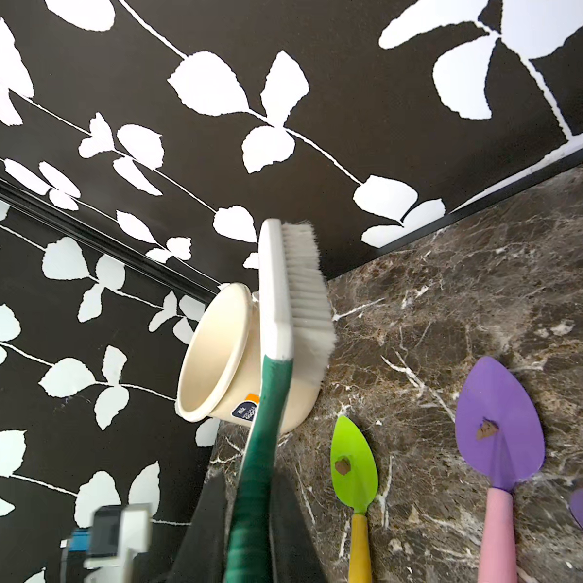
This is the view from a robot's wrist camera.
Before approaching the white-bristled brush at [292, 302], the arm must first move 1.8cm to the right and 2.9cm up.
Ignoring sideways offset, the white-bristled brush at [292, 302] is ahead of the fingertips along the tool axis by 5.2cm.
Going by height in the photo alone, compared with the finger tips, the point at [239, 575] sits lower.
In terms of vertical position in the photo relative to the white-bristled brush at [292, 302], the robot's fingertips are further down.
